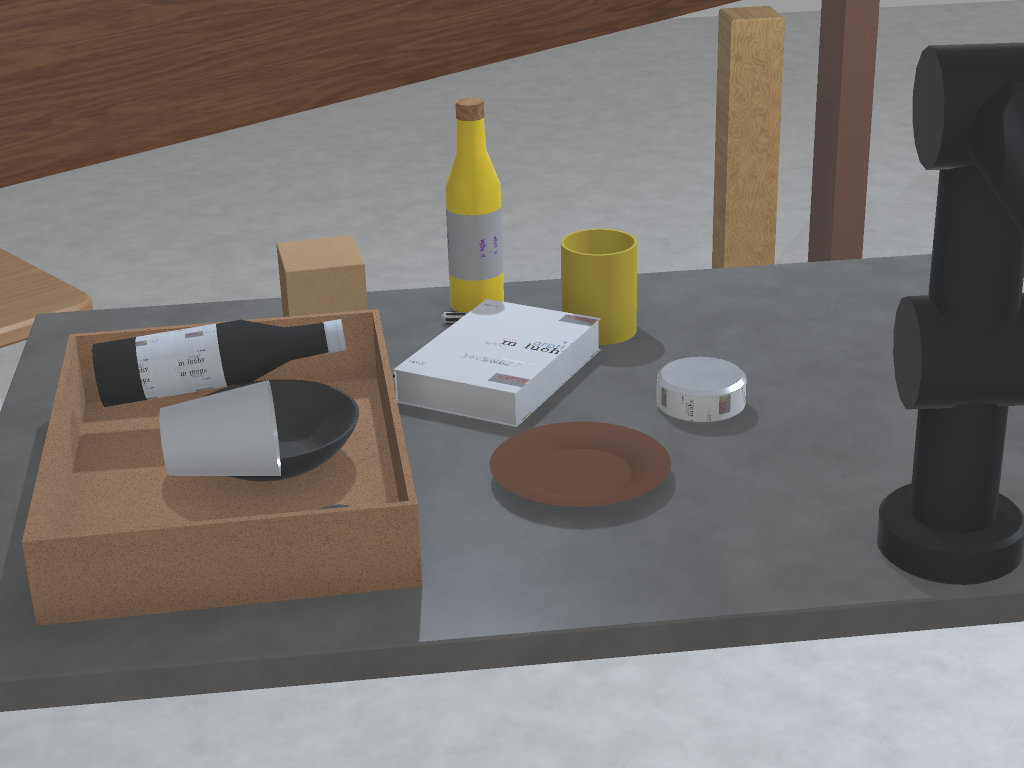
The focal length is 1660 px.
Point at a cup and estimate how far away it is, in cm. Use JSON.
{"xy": [222, 434], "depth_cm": 135.7}
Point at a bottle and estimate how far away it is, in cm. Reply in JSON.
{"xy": [473, 215], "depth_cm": 177.3}
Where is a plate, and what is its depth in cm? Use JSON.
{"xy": [580, 464], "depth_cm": 149.3}
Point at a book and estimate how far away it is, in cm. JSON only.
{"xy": [497, 362], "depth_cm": 162.0}
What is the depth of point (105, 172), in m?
4.568
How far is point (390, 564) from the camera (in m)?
1.310
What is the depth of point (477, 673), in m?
2.391
